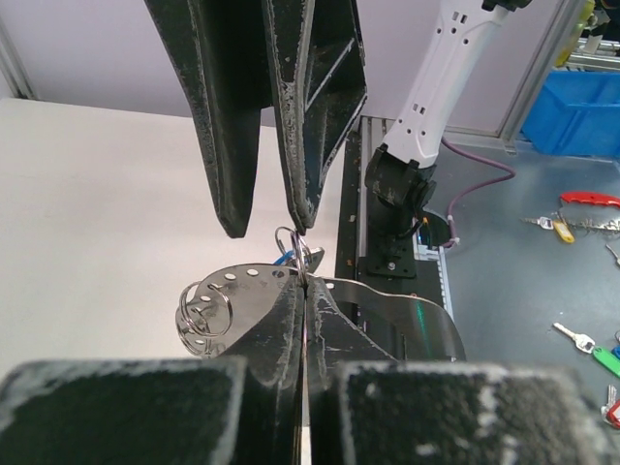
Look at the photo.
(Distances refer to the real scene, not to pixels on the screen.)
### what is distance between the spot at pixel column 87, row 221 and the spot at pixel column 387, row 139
46.1 cm

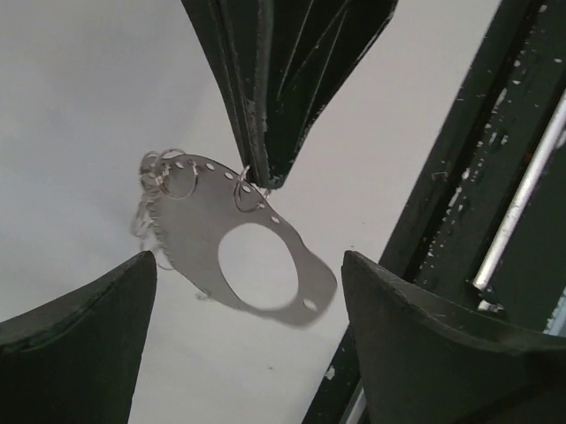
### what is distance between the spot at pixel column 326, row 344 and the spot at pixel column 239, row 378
9.6 cm

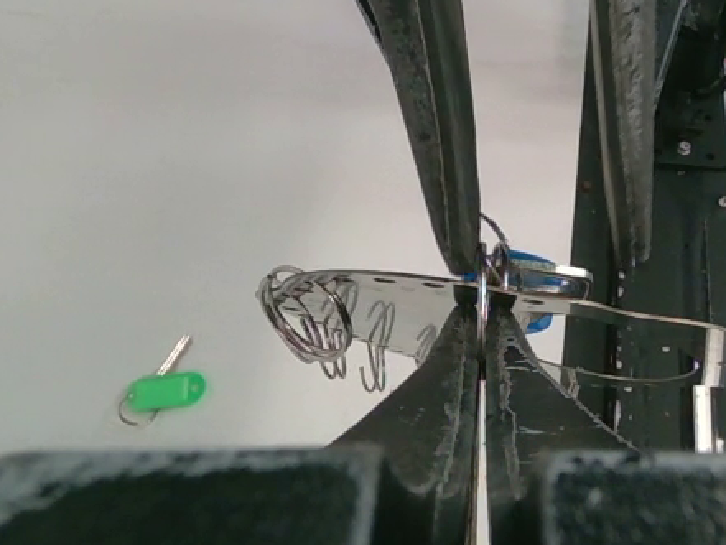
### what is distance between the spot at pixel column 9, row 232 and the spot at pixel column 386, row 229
28.0 cm

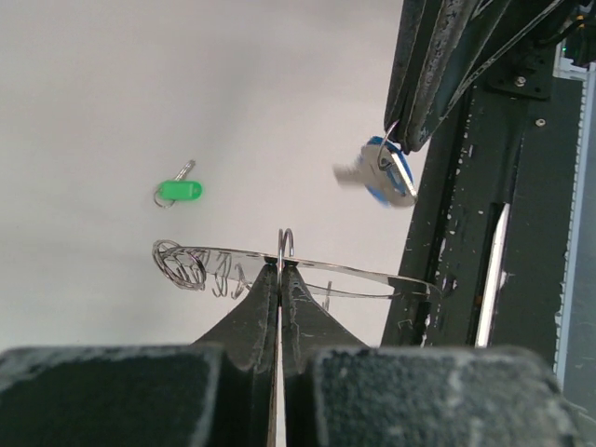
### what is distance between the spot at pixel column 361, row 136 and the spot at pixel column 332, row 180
6.4 cm

